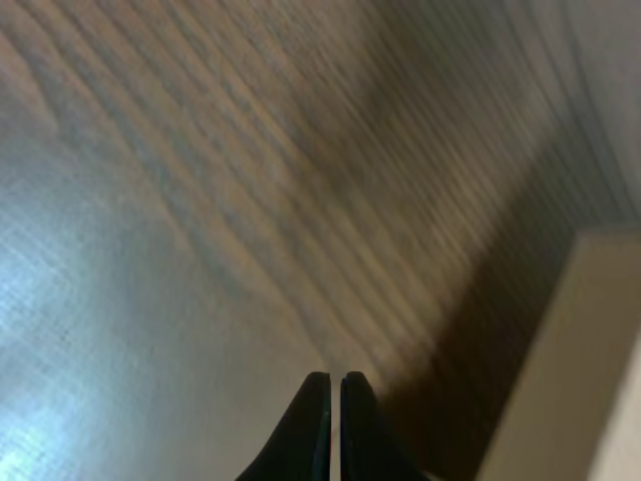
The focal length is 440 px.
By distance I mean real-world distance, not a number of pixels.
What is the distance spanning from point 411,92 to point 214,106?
94 mm

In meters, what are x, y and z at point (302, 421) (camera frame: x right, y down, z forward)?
(-0.003, 0.029, 0.070)

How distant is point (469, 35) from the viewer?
0.214 m

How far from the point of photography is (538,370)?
150mm

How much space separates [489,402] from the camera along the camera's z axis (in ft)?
0.837

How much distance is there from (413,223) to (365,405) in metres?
0.156

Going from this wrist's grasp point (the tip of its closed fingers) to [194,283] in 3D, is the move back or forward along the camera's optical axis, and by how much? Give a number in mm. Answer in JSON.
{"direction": "forward", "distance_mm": 100}

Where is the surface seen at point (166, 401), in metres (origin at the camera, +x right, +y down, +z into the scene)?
(-0.071, 0.074, 0.201)

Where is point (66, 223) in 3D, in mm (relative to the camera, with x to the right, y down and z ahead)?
(-103, -7, 177)

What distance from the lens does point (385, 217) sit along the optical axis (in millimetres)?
217

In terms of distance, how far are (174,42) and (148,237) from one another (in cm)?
8.1

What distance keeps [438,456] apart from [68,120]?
25.4cm

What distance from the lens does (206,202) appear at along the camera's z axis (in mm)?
191

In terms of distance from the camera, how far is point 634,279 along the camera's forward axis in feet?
0.457

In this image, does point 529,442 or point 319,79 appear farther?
point 319,79

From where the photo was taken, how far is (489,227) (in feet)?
0.772

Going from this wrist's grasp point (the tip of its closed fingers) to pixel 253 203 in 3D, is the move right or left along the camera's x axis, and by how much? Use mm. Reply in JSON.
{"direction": "left", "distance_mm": 32}

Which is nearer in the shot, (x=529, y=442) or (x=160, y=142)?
(x=529, y=442)

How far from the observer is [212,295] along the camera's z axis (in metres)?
0.199

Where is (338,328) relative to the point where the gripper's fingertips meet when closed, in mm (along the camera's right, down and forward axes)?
(7, 10, 124)

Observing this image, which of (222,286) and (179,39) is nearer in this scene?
(179,39)

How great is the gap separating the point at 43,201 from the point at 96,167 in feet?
0.079

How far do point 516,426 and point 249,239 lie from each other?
13.0 centimetres

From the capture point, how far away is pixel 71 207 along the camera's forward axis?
17.7 centimetres

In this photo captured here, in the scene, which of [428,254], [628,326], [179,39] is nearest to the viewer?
[628,326]

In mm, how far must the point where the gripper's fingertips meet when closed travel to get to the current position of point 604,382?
93

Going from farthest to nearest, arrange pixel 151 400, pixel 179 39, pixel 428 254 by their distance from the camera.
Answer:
pixel 428 254
pixel 151 400
pixel 179 39
